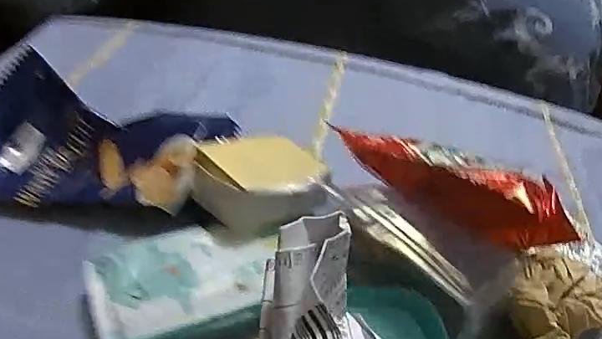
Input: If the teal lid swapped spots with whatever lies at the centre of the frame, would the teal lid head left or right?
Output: left
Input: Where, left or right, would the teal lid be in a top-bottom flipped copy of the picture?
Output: right
